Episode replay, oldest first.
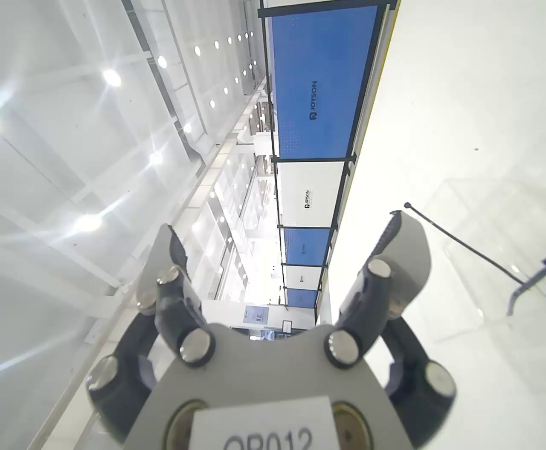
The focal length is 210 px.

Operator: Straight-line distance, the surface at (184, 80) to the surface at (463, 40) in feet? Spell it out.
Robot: Eighteen feet
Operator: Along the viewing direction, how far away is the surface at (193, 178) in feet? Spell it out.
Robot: Seventeen feet
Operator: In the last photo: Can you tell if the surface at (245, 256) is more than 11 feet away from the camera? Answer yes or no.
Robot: Yes
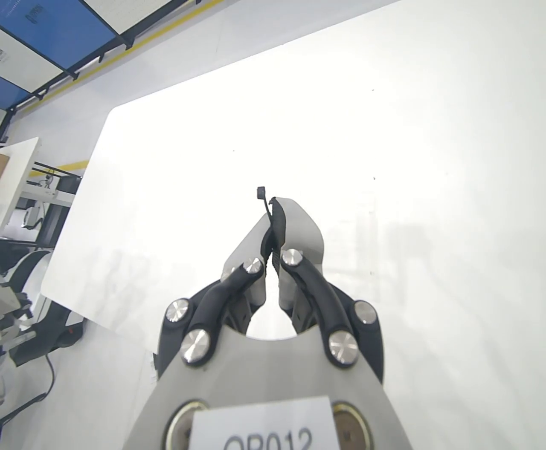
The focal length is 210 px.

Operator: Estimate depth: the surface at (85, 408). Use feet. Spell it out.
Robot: Four feet
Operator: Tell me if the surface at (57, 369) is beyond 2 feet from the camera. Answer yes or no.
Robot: Yes
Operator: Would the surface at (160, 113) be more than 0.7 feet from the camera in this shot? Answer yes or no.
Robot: Yes
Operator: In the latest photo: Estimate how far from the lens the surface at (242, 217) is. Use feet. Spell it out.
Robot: One foot
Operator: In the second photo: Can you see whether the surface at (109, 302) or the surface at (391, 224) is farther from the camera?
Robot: The surface at (109, 302)
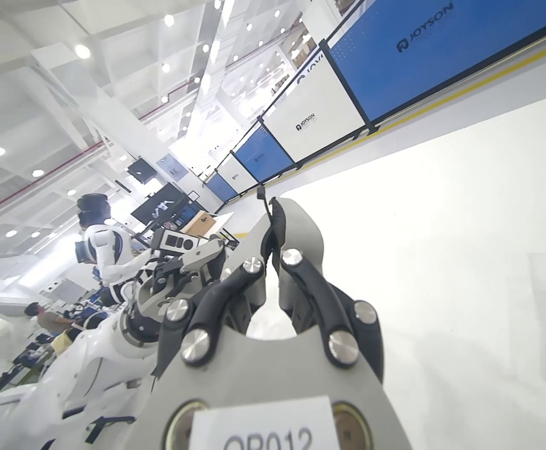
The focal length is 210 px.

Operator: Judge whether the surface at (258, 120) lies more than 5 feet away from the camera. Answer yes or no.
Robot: Yes
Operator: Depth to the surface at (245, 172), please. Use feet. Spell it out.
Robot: Fourteen feet
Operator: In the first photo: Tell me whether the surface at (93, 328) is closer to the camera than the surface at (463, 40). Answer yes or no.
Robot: No
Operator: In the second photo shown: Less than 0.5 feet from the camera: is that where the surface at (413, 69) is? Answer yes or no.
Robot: No
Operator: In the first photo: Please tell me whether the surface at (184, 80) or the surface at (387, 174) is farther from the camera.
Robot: The surface at (184, 80)
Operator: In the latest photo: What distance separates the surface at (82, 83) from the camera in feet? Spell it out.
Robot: Ten feet
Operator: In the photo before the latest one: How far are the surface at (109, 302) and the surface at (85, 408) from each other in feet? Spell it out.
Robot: Six feet
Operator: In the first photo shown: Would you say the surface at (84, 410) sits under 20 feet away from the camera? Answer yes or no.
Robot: Yes
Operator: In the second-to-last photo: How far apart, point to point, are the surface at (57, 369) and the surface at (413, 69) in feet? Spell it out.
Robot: Nine feet
